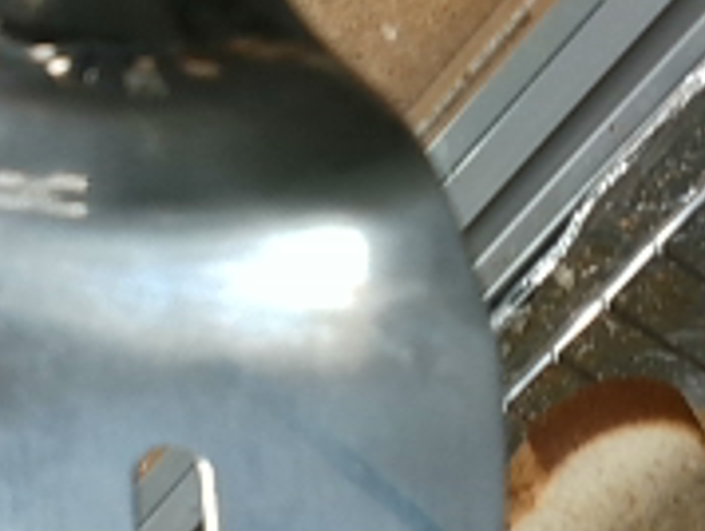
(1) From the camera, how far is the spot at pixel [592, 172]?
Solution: About 0.317 metres from the camera.
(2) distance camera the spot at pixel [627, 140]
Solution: It's about 0.313 metres away.
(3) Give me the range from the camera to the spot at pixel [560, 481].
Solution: Its depth is about 0.289 metres.
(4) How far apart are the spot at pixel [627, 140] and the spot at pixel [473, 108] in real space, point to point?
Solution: 0.041 metres
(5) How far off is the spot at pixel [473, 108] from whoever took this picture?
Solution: 0.323 metres from the camera.
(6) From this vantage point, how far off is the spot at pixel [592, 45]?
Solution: Maybe 0.313 metres.
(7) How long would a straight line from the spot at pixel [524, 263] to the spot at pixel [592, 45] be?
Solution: Just about 0.061 metres.
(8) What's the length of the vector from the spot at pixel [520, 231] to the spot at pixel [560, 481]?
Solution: Looks like 0.070 metres.
